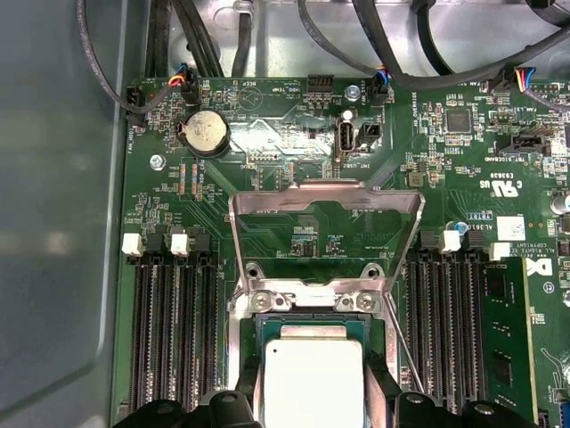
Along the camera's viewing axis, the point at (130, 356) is 15.7 cm out.
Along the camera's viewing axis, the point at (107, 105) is 15.9 cm out.
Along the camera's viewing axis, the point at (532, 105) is 17.3 cm out.
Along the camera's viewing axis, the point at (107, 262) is 15.7 cm out.
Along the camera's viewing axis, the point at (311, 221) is 16.6 cm out.
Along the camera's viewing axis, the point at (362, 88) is 17.4 cm out.
